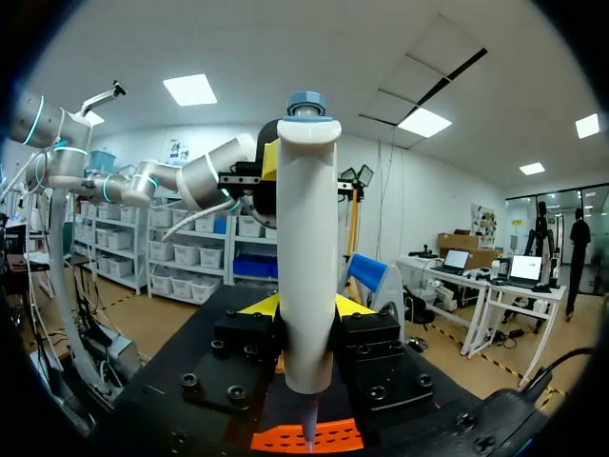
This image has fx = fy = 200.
Operator: Distance of the surface at (478, 244) relative to the surface at (195, 79)? Measure in metres. Roughly is fine.
Robot: 5.3 meters
Operator: what's the gap in depth from the surface at (149, 264) to the surface at (148, 153)
Measure in metres. Roughly is fine.
Robot: 0.4 meters
Operator: Camera-to-surface at (478, 244) range? Measure in metres. Roughly is fine.
Robot: 2.9 meters
